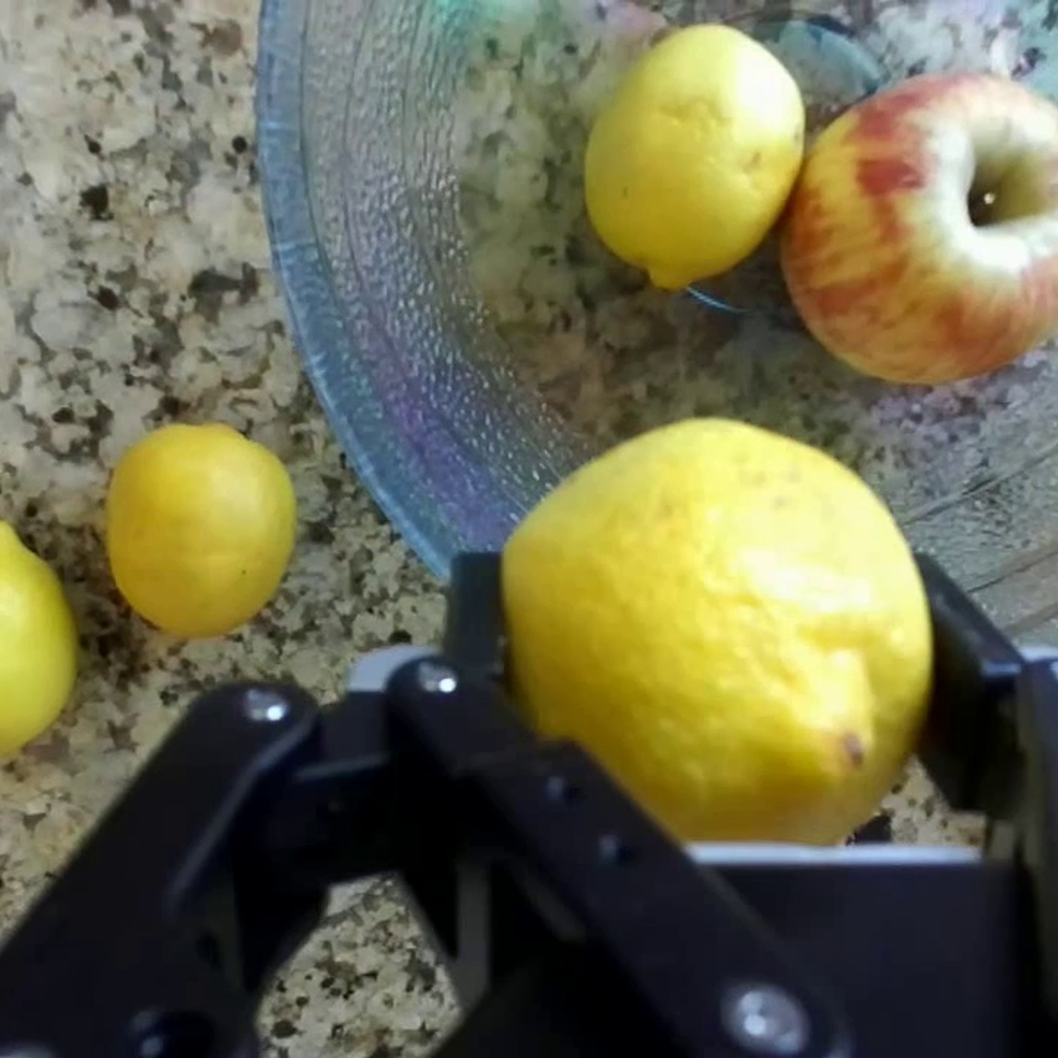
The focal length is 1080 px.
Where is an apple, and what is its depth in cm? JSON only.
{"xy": [939, 225], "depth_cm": 27.1}
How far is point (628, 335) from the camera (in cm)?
34.9
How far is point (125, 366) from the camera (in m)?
0.339
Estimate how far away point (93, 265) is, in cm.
32.9
